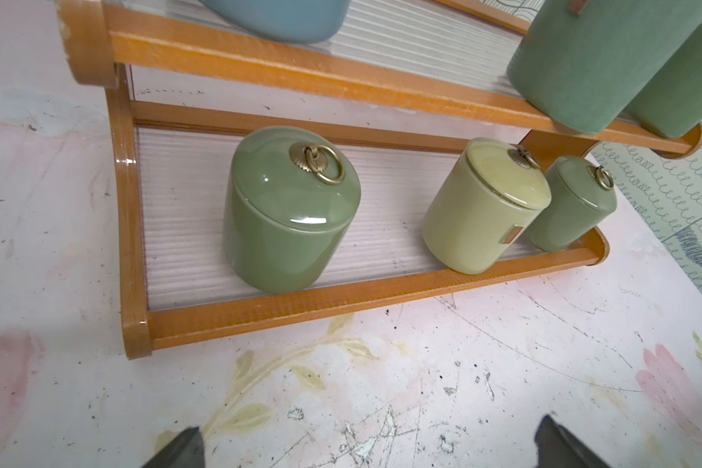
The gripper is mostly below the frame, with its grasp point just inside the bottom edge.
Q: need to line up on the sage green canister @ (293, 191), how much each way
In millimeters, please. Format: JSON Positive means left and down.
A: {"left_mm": 42, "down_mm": -34}
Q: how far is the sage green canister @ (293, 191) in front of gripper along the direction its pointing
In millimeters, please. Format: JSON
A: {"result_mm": 111}
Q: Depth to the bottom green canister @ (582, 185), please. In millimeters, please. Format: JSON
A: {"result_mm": 338}
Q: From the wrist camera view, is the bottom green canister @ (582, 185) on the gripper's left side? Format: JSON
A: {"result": false}
